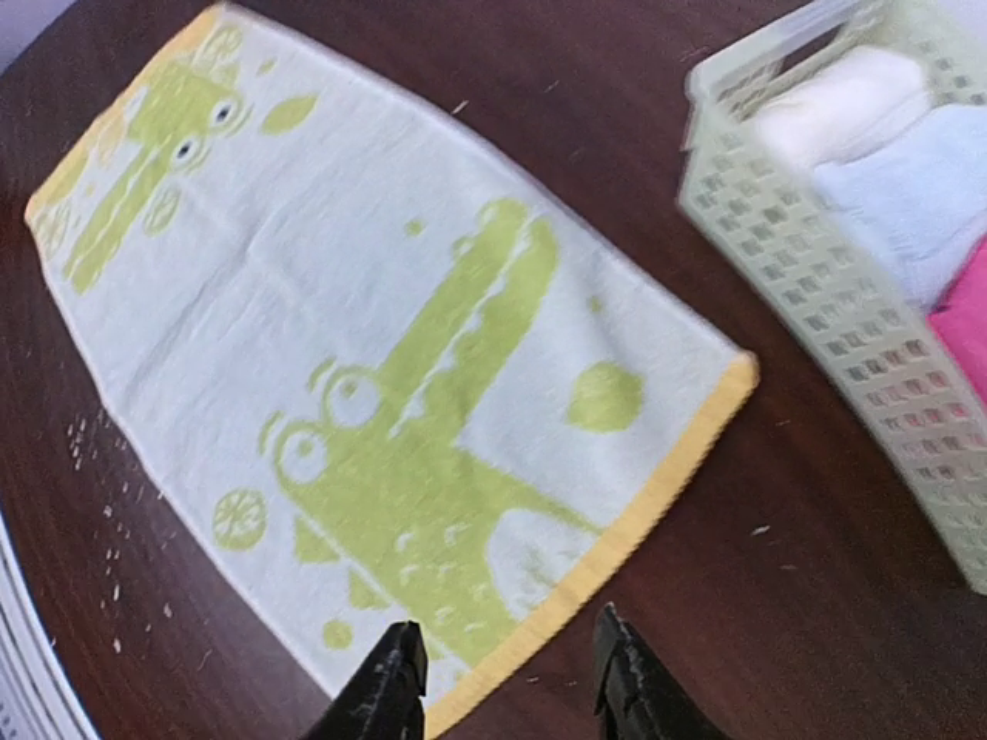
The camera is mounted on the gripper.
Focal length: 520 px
how much further forward from the gripper tips to the towel @ (409, 400)
In mm, please. Format: JSON Answer: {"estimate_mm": 141}
How far from the tips of my gripper is the basket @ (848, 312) in mm? Format: JSON Answer: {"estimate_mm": 172}
How far do the fingertips need to slide left or right to match up with the towel @ (409, 400) in mm? Format: JSON Positive means right. Answer: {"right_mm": -43}
